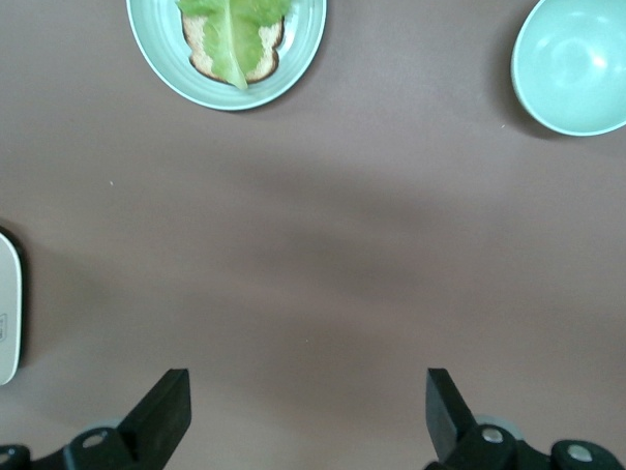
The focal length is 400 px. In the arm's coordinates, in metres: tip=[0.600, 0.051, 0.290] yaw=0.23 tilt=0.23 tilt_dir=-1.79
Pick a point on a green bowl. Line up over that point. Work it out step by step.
Green bowl: pixel (590, 51)
Where the gripper would land: (350, 204)
Offset right in the picture ≈ 0.230 m
Offset up in the picture ≈ 0.153 m
Picture right, in the arm's axes = (cos(yaw), sin(yaw)) = (cos(0.23), sin(0.23)) = (0.974, 0.228)
Picture up, in the arm's axes = (-sin(yaw), cos(yaw)) = (-0.228, 0.974)
Move = offset right * picture right + offset up * picture up = 0.230 * (0.974, 0.228) + 0.153 * (-0.228, 0.974) = (0.189, 0.201) m
Target = tip + move = (0.600, 0.051) + (0.189, 0.201) = (0.789, 0.252) m
Distance to move = sqrt(0.189^2 + 0.201^2) = 0.276 m
Lined up to begin with (within 0.02 m)? 0.276 >= 0.02, so no
